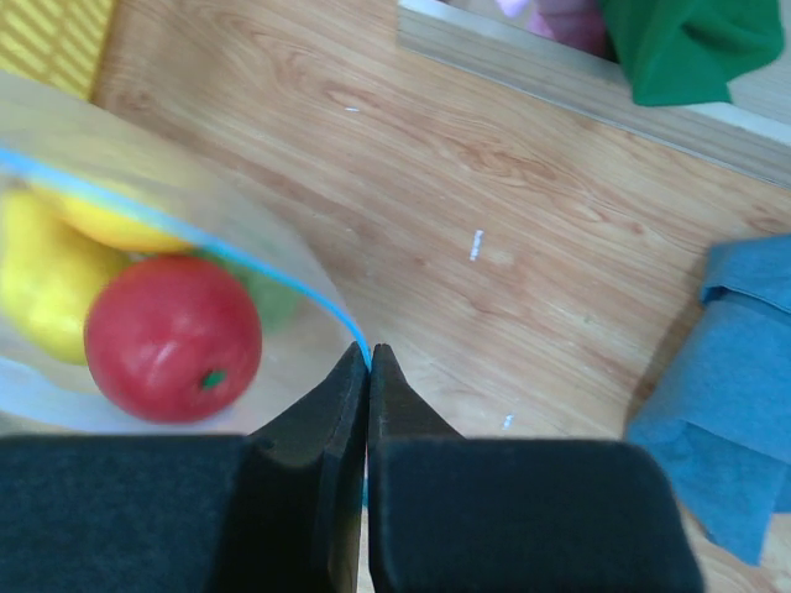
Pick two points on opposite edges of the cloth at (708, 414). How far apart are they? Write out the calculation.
Physical span ≈ 21.0 cm
Opposite edges: (708, 257), (708, 536)
Span in the image = 536 - 257 = 279 px
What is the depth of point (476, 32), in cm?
36.0
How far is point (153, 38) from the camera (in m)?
0.412
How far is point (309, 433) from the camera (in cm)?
7.9
